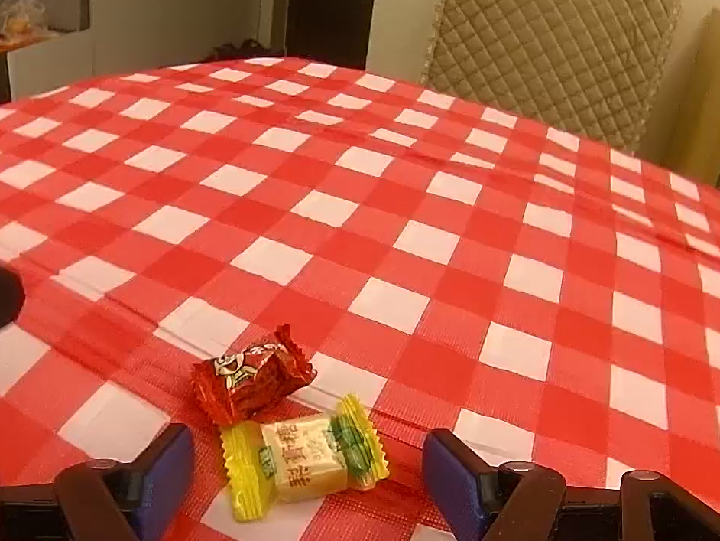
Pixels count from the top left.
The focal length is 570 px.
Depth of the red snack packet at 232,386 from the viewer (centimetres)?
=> 16.3 centimetres from the camera.
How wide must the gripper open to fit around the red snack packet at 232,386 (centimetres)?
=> My estimate is 1.7 centimetres.
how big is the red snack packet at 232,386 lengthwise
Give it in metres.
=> I make the red snack packet at 232,386 about 0.034 metres.
